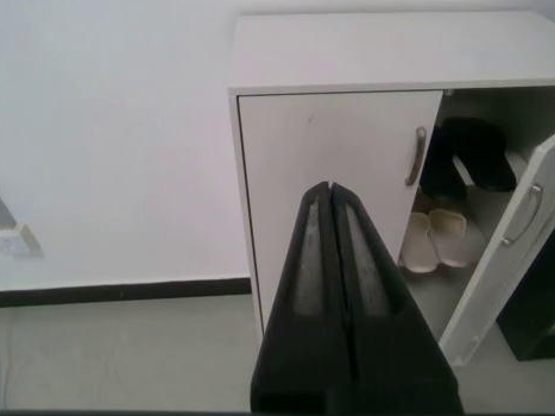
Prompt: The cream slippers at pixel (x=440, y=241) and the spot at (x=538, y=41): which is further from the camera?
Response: cream slippers at pixel (x=440, y=241)

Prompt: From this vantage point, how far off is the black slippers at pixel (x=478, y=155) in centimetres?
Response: 65.6

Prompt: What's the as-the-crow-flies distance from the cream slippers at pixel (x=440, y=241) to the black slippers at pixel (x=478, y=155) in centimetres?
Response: 20.1

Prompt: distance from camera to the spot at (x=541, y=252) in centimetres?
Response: 81.2

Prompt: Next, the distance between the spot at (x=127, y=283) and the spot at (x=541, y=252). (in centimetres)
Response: 101.0

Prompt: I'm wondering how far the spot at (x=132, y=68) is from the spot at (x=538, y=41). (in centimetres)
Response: 63.2

